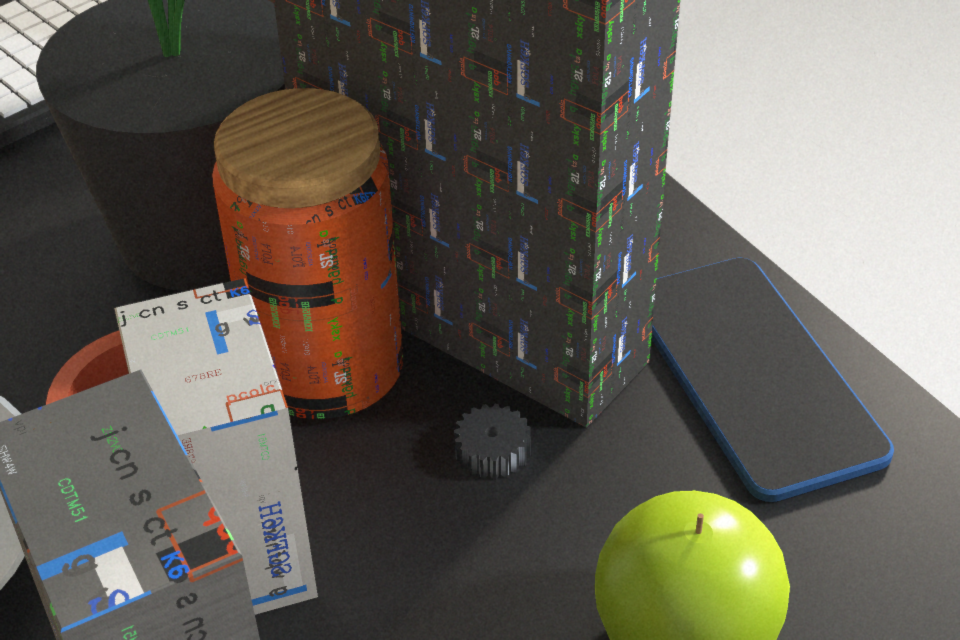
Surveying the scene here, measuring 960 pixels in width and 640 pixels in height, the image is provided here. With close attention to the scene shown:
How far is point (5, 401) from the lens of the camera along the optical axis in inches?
27.86

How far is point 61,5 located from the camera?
100.2 cm

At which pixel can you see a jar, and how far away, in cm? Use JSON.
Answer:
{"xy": [313, 244], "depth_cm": 65.6}

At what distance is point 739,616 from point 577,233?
0.593ft

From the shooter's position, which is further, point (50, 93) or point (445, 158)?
point (50, 93)

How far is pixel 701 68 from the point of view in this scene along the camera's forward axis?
232.8 cm

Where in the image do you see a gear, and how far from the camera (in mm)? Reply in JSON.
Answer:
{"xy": [492, 441], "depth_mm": 711}

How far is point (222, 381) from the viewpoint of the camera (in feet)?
1.925

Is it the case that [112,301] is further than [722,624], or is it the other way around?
[112,301]

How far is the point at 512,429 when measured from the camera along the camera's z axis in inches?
28.18

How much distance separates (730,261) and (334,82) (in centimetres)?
24.7

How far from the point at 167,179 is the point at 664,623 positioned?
33.7 centimetres

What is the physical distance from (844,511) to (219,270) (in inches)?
13.82

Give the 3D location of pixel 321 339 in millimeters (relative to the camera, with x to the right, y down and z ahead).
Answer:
(-75, 9, 697)

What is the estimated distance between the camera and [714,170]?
2140 millimetres

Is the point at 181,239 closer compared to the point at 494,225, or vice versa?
the point at 494,225

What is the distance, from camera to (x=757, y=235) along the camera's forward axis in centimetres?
203.4

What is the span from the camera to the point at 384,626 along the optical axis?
2.139 feet

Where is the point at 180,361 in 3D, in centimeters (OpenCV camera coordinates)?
(-12.1, 1.7, 59.5)
